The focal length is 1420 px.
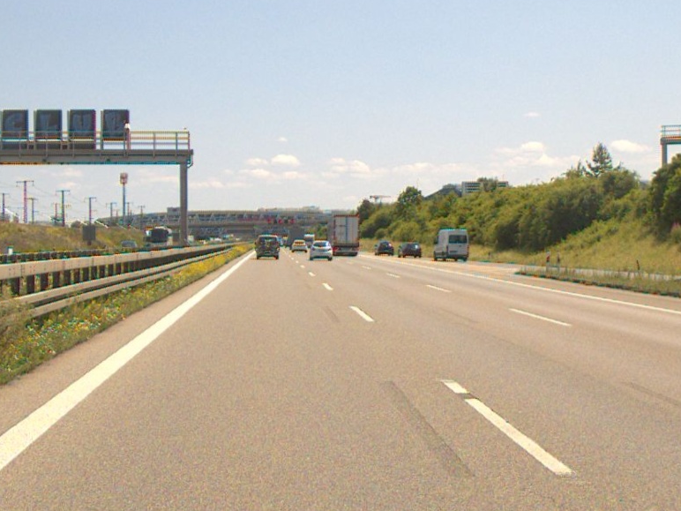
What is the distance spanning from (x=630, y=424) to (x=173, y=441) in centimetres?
392

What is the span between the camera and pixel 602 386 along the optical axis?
15.4m

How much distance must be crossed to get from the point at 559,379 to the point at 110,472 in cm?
770

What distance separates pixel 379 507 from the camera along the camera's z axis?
8.21m

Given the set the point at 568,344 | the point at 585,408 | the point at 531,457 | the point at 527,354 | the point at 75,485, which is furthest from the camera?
the point at 568,344

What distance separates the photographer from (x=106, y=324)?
23.5 m

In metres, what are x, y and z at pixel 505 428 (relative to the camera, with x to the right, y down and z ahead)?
(1.36, 1.36, 11.79)

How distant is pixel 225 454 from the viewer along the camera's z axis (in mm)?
10241

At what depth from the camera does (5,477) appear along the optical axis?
29.5 feet

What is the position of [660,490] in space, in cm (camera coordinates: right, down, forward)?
(200, 140, 899)

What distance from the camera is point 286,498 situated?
848 cm

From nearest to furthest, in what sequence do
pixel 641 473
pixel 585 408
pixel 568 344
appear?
1. pixel 641 473
2. pixel 585 408
3. pixel 568 344

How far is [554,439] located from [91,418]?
12.8 ft

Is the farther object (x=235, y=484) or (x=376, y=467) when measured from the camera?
(x=376, y=467)

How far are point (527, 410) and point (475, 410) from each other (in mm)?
473

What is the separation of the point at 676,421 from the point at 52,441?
17.5ft

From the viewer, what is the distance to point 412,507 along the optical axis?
827 cm

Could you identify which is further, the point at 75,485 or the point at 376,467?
the point at 376,467

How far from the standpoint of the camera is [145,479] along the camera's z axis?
9.08 metres

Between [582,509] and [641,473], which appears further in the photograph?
[641,473]

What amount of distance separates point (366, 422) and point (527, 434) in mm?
1446

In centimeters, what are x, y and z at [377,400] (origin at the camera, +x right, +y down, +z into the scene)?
(36, 133, 1379)

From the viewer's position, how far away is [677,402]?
13.9 m
